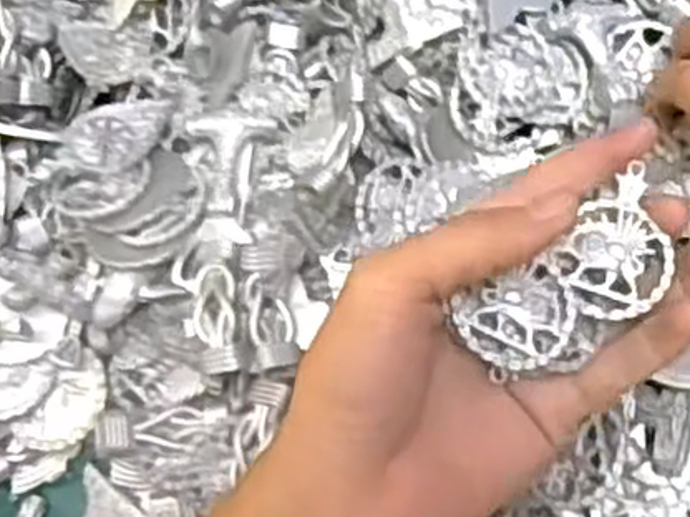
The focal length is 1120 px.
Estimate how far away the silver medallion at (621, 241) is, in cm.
31.8
